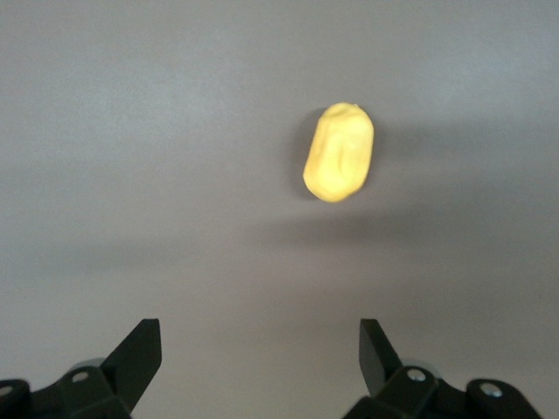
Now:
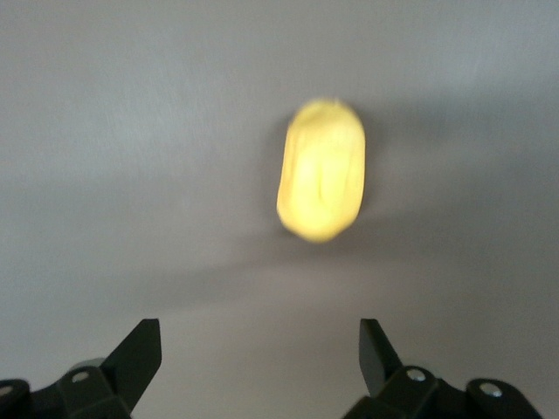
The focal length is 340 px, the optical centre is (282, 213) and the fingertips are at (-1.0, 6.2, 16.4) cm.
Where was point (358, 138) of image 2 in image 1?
[369, 133]
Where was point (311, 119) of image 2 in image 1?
[338, 114]
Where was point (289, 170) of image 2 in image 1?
[319, 148]
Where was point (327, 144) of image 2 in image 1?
[347, 136]
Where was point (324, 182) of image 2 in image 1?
[342, 162]
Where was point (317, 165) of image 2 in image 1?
[338, 149]
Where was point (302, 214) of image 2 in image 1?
[325, 180]
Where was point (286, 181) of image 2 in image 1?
[315, 156]
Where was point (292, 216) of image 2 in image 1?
[316, 181]
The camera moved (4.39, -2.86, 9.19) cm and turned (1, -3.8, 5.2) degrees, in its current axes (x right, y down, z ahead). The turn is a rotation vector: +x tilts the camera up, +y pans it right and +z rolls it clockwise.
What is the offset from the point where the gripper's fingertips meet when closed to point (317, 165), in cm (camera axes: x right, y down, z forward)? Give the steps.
Match in image 1: (338, 149)
Lens distortion: small
With the camera's turn undone = (338, 149) rotated by (-1, 3.8, -5.2) degrees = (355, 148)
Parallax in x = 355 − 317 = 38 px
Pixels from centre = 355 − 282 = 73 px
Depth = (focal length × move right − pixels from centre × move ahead) ÷ parallax = (340 × 4.39 − 73 × 9.19) ÷ 38 = (1492.6 − 670.87) ÷ 38 = 821.73 ÷ 38 = 21.6 cm
Right of the camera = (x − centre x) × depth ÷ focal length = (317 − 282) × 21.6 ÷ 340 = 2.2 cm
Down from the camera = (y − centre y) × depth ÷ focal length = (165 − 213) × 21.6 ÷ 340 = -3.0 cm
From the fingertips = (right, down, depth) − fingertips = (2.2, -3.0, 21.6) − (-1.0, 6.2, 16.4) = (3.2, -9.2, 5.2) cm
Between the fingers? no
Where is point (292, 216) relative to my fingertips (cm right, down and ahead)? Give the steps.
Match in image 1: (316, 181)
Lens distortion: small
With the camera's turn undone = (316, 181) rotated by (-1, 3.8, -5.2) degrees = (336, 183)
Parallax in x = 336 − 292 = 44 px
Pixels from centre = 336 − 282 = 54 px
Depth = (focal length × move right − pixels from centre × move ahead) ÷ parallax = (340 × 4.39 − 54 × 9.19) ÷ 44 = (1492.6 − 496.26) ÷ 44 = 996.34 ÷ 44 = 22.6 cm
Right of the camera = (x − centre x) × depth ÷ focal length = (292 − 282) × 22.6 ÷ 340 = 0.7 cm
Down from the camera = (y − centre y) × depth ÷ focal length = (216 − 213) × 22.6 ÷ 340 = 0.2 cm
From the fingertips = (right, down, depth) − fingertips = (0.7, 0.2, 22.6) − (-1.0, 6.2, 16.4) = (1.7, -6.0, 6.2) cm
Between the fingers? no
